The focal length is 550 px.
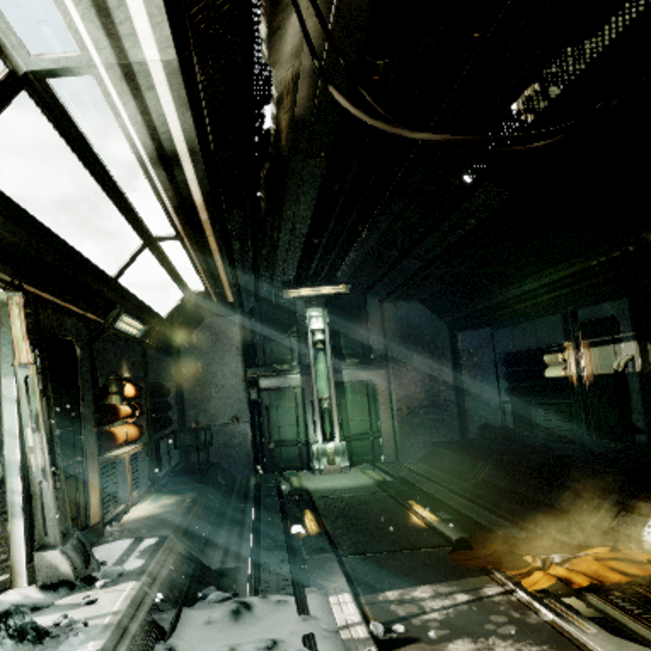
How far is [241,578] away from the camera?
19.3ft

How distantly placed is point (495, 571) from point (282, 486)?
6947 mm

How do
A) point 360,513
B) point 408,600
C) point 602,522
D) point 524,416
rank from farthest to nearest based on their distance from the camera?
1. point 524,416
2. point 360,513
3. point 602,522
4. point 408,600

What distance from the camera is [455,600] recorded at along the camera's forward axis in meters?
5.02

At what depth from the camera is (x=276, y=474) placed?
13.1 m

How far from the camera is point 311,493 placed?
10.6m

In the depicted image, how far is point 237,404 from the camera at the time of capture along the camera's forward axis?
44.2ft

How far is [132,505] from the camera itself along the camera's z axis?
798 cm

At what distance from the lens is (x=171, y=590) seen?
4983mm

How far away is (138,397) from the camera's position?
929 centimetres

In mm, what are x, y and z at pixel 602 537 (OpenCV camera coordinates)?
(3152, 2468, 6557)

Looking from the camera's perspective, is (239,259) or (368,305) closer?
(239,259)

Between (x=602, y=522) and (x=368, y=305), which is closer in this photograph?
(x=602, y=522)

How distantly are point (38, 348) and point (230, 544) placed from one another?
4096 mm

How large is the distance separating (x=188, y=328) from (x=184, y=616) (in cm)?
854

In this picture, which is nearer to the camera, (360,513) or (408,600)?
(408,600)

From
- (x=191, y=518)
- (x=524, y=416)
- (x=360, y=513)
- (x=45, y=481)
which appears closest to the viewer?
(x=45, y=481)

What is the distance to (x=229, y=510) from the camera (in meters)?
9.48

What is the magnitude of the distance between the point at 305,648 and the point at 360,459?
9.69 meters

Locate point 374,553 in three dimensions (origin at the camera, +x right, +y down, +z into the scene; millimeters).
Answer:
(565, 2766, 6559)

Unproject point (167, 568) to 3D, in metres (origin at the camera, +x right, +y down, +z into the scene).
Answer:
(-1.62, 2.50, 5.32)

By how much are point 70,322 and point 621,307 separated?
848cm

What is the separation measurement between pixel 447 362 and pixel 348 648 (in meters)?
10.7
